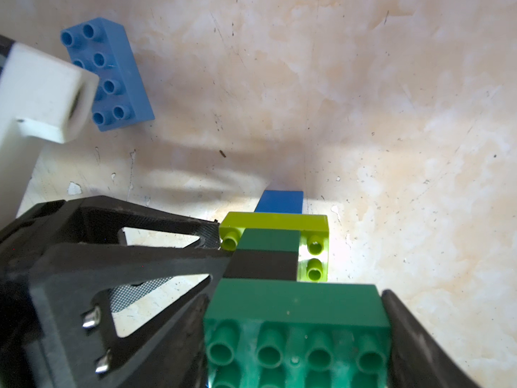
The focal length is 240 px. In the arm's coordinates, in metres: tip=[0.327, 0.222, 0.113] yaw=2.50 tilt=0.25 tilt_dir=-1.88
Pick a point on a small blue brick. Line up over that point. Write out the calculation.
Small blue brick: at (94, 41)
Where the gripper would land: (294, 307)
Error right in the image ≈ -0.138 m
Error up in the image ≈ 0.111 m
Image right, in the arm's axes = (cos(yaw), sin(yaw)) = (cos(2.50), sin(2.50)) = (-0.801, 0.598)
Image up, in the arm's axes = (-sin(yaw), cos(yaw)) = (-0.598, -0.801)
Move = error right × image right + error up × image up = -0.138 × (-0.801, 0.598) + 0.111 × (-0.598, -0.801) = (0.044, -0.171) m
Target = tip + move = (0.327, 0.222) + (0.044, -0.171) = (0.371, 0.051) m
Distance to move = √(0.044² + (-0.171)²) = 0.177 m
Already lined up (within 0.02 m)? 0.177 ≥ 0.02, so no
